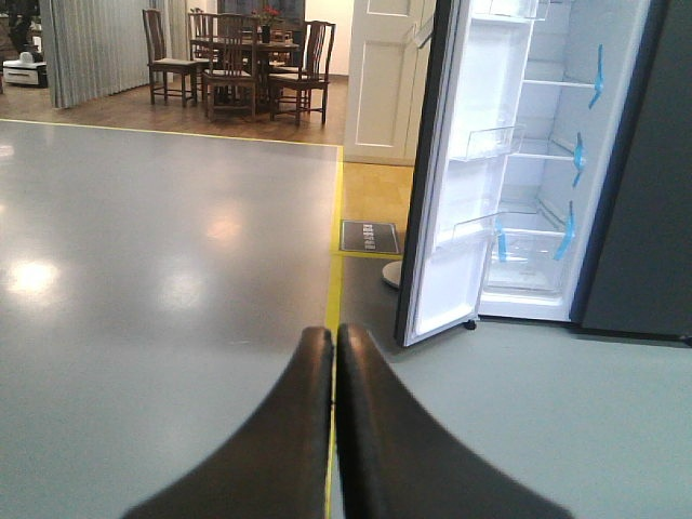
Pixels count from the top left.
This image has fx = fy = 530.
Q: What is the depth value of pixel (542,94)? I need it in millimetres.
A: 2127
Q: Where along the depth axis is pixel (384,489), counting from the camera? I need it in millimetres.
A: 62
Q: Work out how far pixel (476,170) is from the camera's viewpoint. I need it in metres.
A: 1.608
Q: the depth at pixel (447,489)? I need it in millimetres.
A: 62
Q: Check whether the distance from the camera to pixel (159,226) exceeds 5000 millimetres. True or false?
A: False.
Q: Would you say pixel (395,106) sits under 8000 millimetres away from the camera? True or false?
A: True.
